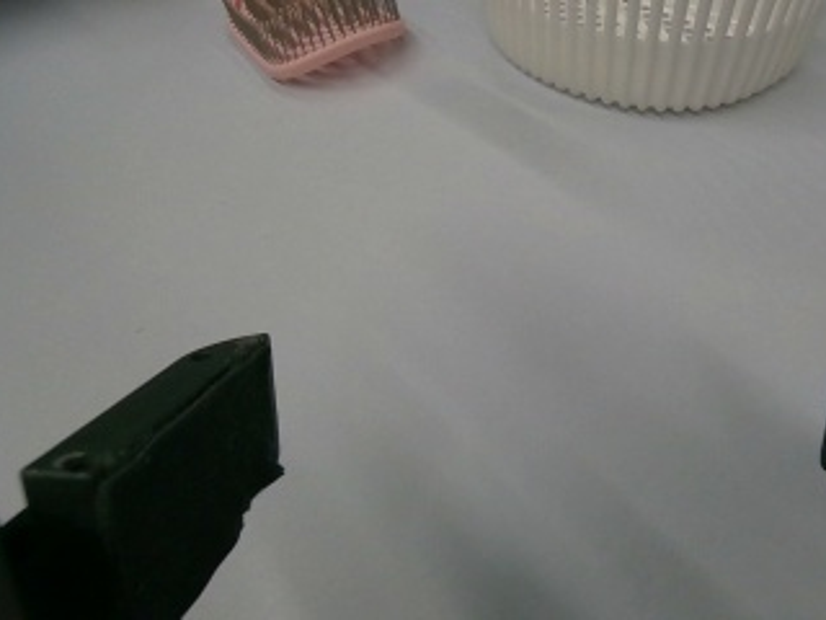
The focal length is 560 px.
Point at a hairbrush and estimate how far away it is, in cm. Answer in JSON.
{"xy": [298, 34], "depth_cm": 26.4}
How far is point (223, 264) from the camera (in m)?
0.19
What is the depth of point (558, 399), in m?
0.15
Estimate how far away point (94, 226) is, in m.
0.21
